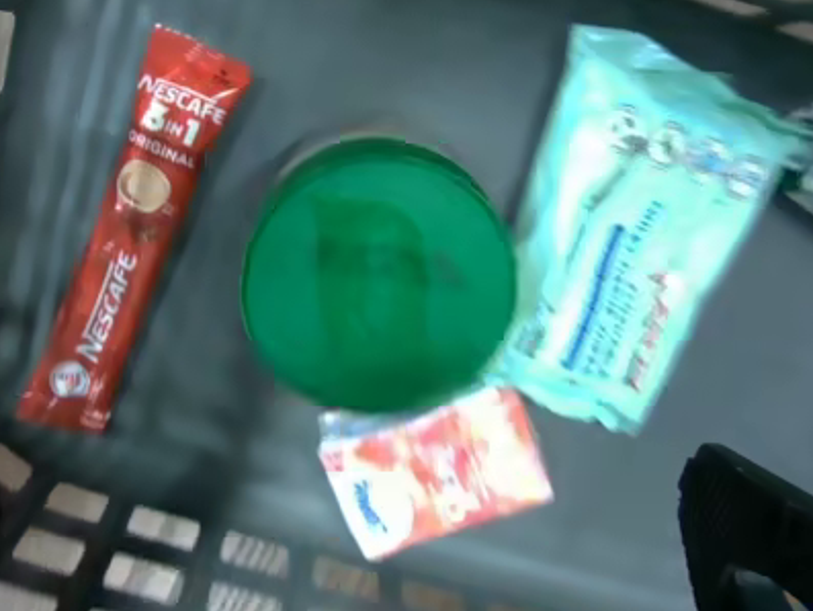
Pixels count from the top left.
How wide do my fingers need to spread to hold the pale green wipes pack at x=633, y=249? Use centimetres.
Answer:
roughly 7.6 cm
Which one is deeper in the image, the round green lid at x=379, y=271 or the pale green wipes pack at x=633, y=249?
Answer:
the pale green wipes pack
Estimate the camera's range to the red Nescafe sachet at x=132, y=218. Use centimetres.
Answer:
roughly 23.9 cm
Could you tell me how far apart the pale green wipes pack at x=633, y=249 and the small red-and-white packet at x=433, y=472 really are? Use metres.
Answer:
roughly 0.110 m
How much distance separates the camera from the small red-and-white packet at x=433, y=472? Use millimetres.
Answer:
roughly 252 mm
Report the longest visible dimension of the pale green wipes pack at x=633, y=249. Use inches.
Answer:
roughly 4.9 in
